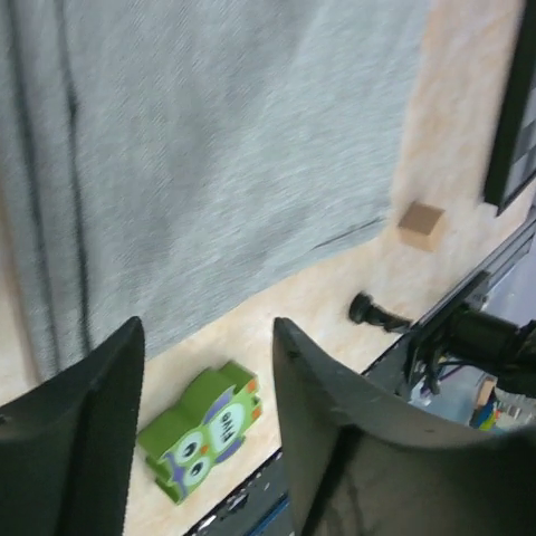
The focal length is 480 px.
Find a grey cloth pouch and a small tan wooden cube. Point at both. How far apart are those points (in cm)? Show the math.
Grey cloth pouch: at (189, 122), depth ≈ 18.8 cm
Small tan wooden cube: at (422, 226), depth ≈ 36.1 cm
Gap across the image ≈ 17.0 cm
Depth gap = 36.1 − 18.8 = 17.3 cm
Straight-line distance = √(gap across the image² + depth gap²) = √(17.0² + 17.3²) = 24.3 cm
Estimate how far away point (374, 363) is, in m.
0.447
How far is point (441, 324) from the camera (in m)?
0.523
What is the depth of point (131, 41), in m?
0.158
